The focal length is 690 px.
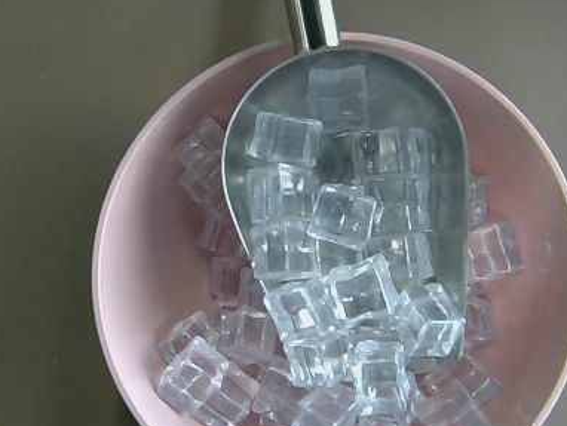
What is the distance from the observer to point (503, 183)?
31.6 cm

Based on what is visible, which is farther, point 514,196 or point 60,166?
point 60,166

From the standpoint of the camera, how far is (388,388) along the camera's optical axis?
0.278m

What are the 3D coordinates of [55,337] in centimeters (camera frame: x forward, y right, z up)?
(36.6, -12.3, -6.7)

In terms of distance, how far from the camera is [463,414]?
0.949ft

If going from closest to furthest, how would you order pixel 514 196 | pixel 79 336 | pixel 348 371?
1. pixel 348 371
2. pixel 514 196
3. pixel 79 336

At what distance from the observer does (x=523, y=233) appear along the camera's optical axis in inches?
12.38

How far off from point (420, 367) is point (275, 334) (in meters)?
0.065

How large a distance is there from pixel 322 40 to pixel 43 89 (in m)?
0.189

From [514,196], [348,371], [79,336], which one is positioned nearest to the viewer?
[348,371]

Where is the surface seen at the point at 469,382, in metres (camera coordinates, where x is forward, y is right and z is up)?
(0.300, 0.082, -0.075)

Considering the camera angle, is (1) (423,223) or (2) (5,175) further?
(2) (5,175)

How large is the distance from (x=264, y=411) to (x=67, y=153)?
17.9 cm

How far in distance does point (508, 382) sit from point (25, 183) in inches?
10.56

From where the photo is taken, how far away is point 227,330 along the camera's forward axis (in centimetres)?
31.3

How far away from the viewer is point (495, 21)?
391 millimetres

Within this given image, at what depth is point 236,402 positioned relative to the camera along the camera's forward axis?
30.3cm

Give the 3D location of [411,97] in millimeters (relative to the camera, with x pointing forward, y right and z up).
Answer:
(276, 51, 46)

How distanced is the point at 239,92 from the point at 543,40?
7.53 inches

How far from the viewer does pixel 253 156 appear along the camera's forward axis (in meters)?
0.289

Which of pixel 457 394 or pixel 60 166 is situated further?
pixel 60 166

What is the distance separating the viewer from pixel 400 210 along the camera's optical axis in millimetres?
287

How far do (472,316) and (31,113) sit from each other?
0.847 ft
